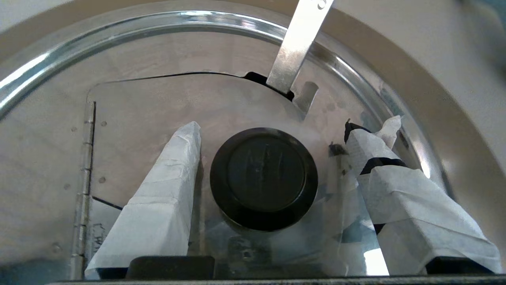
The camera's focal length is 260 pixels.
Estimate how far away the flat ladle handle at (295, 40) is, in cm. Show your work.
Physical size ≈ 1.4 cm
Edge pixels: (285, 35), (309, 47)
Apparent size = √((309 - 285)² + (47 - 35)²) = 27 px
Depth = focal length · physical size / apparent size = 260 · 1.4 / 27 = 13.5 cm
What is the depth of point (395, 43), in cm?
17.6
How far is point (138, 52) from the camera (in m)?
0.147
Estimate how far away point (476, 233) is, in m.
0.066
